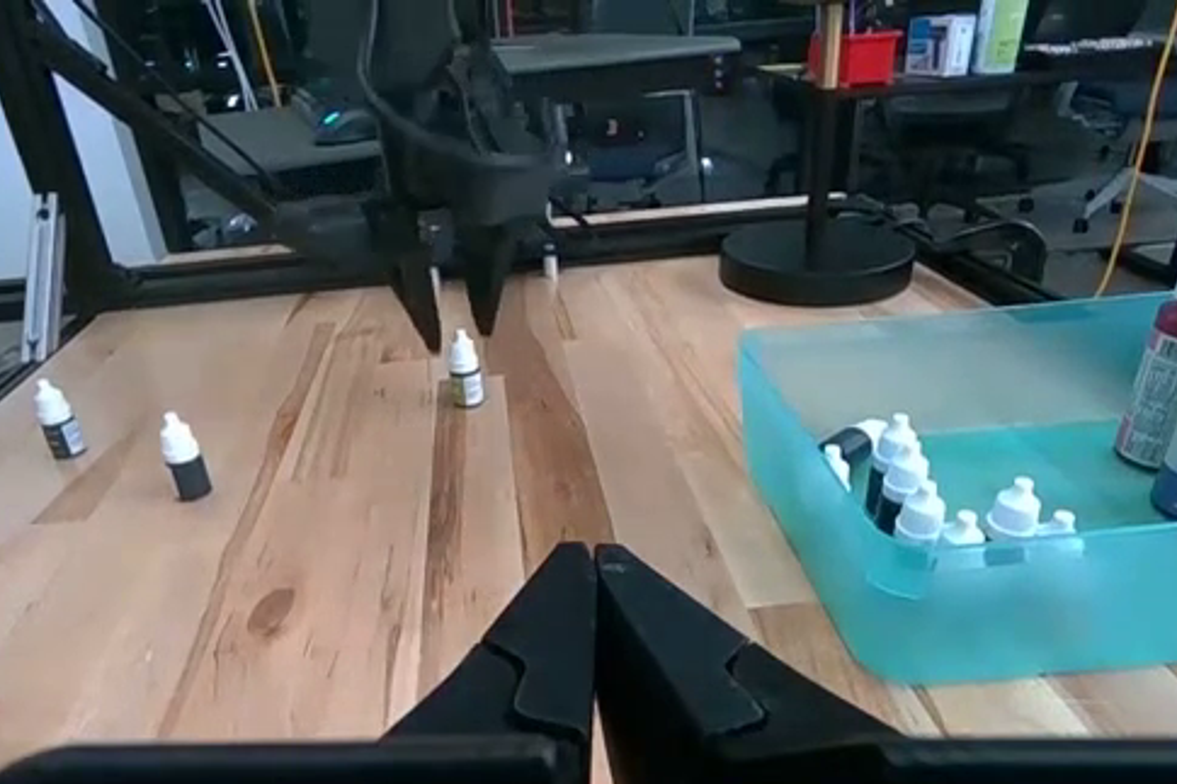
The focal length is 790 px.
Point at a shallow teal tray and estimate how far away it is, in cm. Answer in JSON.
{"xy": [1144, 593], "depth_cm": 25.7}
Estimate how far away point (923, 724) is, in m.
0.260
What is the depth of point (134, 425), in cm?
51.4
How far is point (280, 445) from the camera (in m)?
0.476
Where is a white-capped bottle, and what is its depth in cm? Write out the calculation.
Pixel: (54, 411)
Edges: (39, 379), (72, 455)
Span in pixels = √((72 - 39)² + (455 - 379)²) = 83 px
Real span ≈ 4.9 cm
Depth = focal length · real span / span in pixels = 790 · 4.9 / 83 = 46.6 cm
